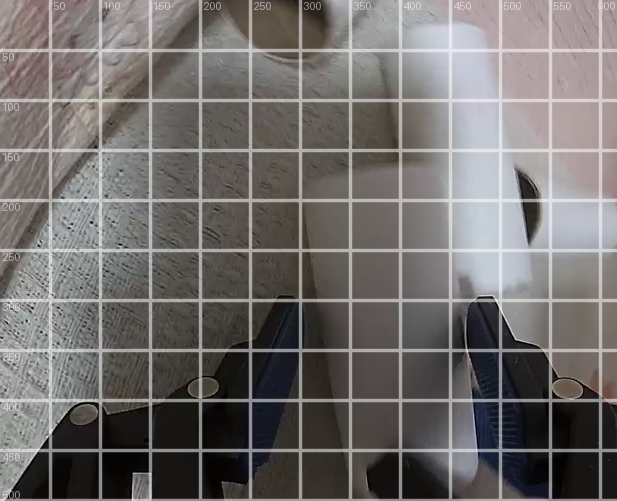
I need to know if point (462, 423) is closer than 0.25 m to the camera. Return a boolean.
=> true
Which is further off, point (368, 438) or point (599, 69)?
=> point (599, 69)
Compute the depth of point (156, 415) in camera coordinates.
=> ~0.076 m
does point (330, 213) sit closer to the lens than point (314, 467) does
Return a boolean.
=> true
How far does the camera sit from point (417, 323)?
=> ~0.113 m
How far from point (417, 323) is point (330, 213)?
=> ~0.039 m
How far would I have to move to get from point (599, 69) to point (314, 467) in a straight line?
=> ~0.293 m
